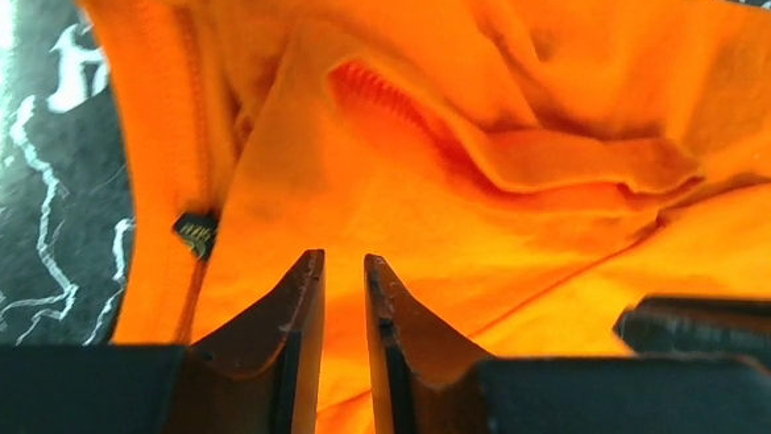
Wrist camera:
**Question:** Which way is the small dark label from the gripper, left or right?
**Answer:** left

**Question:** Where's the orange cloth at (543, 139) relative to the claw, left or right?
**Answer:** right

**Question:** Ignoring left-right and up-down, how far ahead of the fingers along the gripper's pointing direction is the orange cloth?
**Answer:** 0.045 metres

